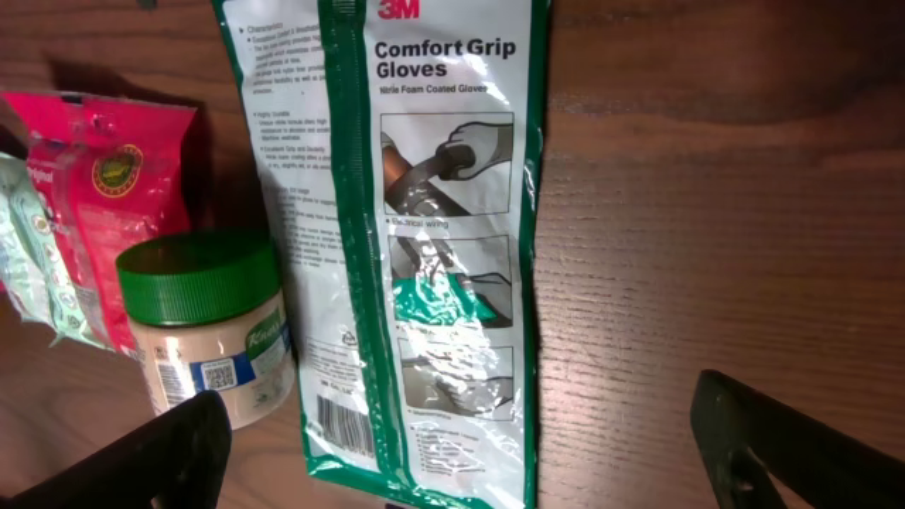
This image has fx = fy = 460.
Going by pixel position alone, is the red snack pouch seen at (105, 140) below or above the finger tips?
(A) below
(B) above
(B) above
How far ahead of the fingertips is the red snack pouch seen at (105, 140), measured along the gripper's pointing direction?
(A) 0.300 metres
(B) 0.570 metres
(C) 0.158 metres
(C) 0.158 metres
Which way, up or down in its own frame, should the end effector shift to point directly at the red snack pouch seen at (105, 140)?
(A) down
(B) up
(B) up
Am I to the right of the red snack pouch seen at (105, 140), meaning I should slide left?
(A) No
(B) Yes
(B) Yes
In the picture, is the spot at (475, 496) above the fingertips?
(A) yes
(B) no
(B) no
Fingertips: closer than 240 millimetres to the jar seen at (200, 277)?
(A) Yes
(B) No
(A) Yes
